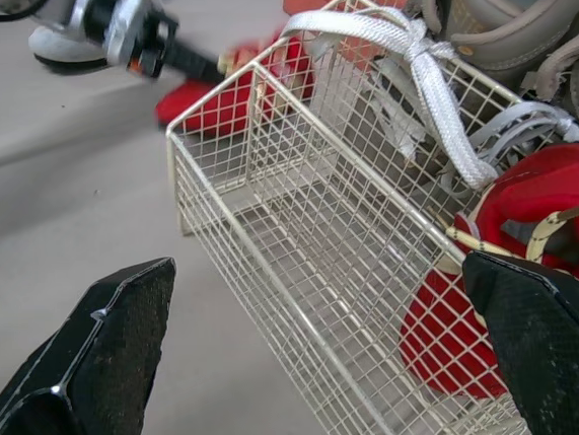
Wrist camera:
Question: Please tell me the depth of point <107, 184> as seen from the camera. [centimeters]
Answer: 34.5 cm

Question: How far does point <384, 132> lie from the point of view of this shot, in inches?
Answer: 11.1 in

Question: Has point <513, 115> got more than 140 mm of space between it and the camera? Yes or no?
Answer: yes

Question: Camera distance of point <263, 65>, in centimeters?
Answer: 25.2 cm

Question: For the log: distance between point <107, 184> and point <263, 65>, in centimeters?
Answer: 18.5 cm

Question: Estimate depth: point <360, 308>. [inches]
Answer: 12.0 in

